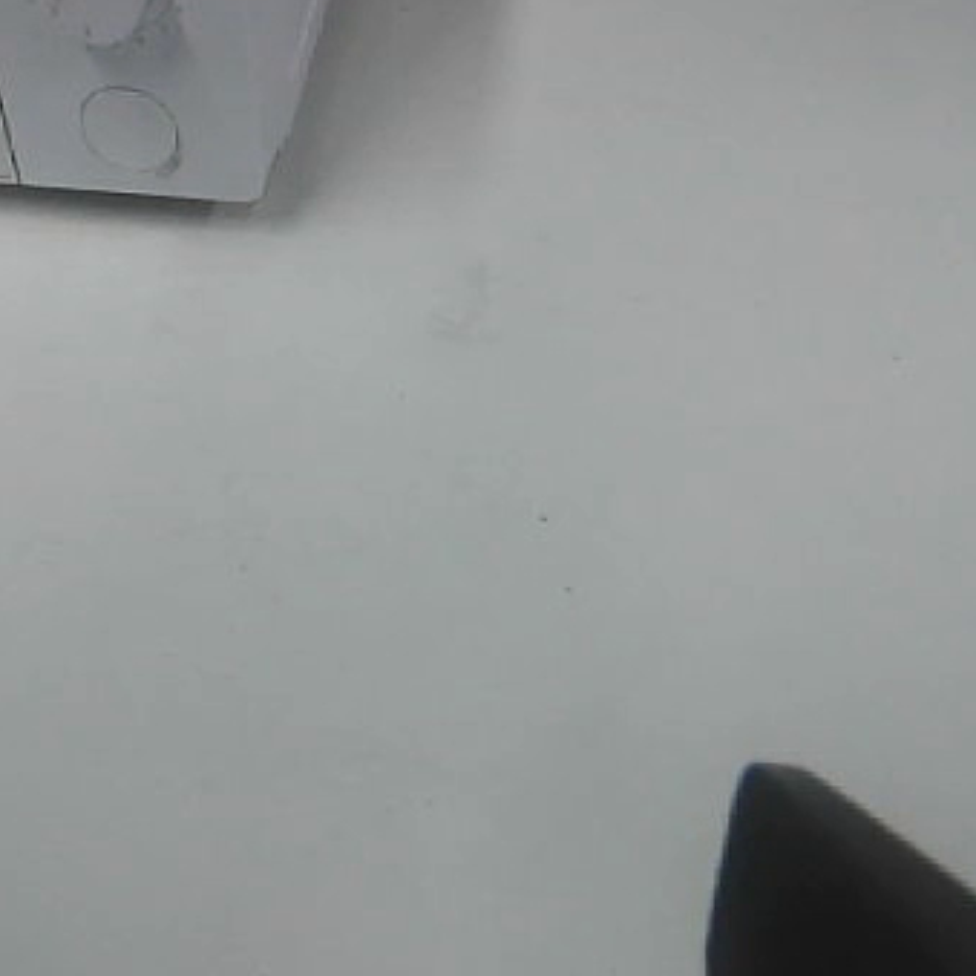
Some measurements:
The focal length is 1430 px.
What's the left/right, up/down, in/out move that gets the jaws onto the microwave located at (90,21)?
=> left 6.3 centimetres, then up 4.8 centimetres, then forward 37.6 centimetres
